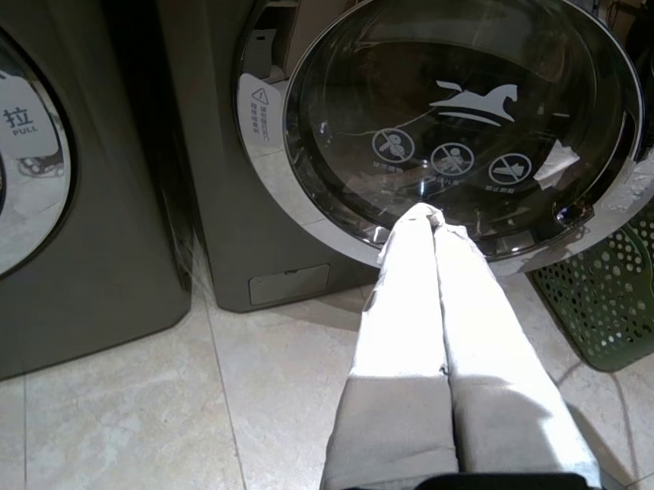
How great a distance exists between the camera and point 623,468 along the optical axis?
0.98m

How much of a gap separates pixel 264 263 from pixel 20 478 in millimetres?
571

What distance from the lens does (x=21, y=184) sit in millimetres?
636

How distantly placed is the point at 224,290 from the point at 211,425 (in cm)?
27.0

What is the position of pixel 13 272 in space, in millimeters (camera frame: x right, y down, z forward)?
(-449, 41, 766)

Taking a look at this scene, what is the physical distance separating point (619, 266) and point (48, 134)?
956 mm

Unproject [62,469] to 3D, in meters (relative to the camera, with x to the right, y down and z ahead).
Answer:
(-0.478, 0.411, 0.945)

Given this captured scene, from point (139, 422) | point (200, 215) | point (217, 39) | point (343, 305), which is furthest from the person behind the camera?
point (343, 305)

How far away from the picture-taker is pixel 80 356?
41.46 inches

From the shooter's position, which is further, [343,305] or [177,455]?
[343,305]

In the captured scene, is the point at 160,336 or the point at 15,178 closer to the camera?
the point at 15,178

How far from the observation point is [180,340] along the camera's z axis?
1.10m

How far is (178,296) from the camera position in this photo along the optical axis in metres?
1.04

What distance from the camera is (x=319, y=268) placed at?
105.5cm

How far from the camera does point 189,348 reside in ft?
3.58

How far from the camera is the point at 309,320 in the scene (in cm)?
114.5

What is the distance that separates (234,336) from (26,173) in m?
0.58

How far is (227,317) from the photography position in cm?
113.9

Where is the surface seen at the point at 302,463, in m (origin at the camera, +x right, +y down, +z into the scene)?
(-0.048, 0.428, 0.964)

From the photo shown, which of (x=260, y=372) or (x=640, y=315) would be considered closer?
(x=640, y=315)

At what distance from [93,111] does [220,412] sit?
0.64 meters

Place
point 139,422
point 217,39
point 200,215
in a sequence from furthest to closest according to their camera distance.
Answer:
point 139,422, point 200,215, point 217,39

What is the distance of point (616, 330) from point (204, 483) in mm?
878
